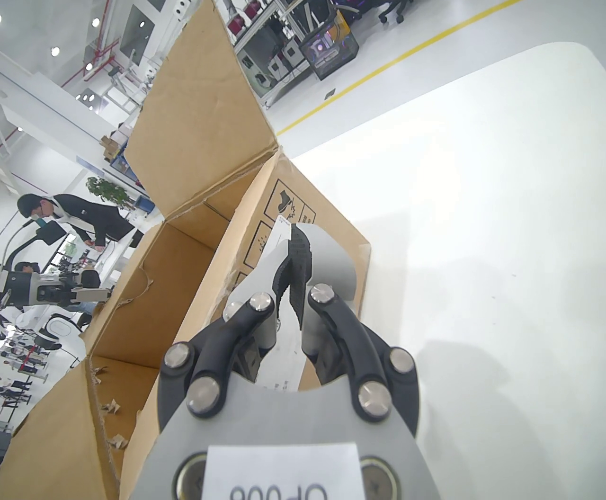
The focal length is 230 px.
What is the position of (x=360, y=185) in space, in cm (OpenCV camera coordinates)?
(9.8, -8.3, 33.3)

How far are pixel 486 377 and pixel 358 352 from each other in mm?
152

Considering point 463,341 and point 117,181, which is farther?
point 117,181

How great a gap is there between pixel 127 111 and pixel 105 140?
3.268ft

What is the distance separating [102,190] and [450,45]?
6360 mm

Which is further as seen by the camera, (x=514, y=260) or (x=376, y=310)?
(x=376, y=310)

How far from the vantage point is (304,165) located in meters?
0.480

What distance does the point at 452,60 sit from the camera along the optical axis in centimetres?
125.5

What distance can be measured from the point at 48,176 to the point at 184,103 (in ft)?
24.422

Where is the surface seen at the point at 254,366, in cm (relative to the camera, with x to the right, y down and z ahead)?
(-1.4, 4.6, 8.3)

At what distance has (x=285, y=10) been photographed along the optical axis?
2.416m

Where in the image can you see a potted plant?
[105,188]

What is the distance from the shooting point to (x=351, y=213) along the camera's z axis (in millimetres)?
318

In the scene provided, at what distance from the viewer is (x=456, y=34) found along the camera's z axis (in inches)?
53.43

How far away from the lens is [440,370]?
0.166 m

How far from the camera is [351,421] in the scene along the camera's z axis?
2.11 inches

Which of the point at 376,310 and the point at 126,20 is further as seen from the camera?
the point at 126,20

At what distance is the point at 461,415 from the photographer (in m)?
0.144
